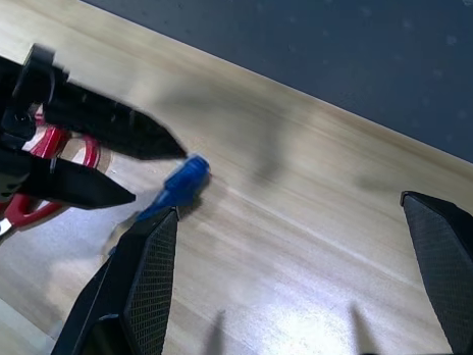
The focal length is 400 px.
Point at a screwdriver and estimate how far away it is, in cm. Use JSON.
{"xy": [179, 185], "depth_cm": 25.1}
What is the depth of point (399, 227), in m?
0.230
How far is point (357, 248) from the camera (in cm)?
22.4
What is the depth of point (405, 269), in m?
0.217
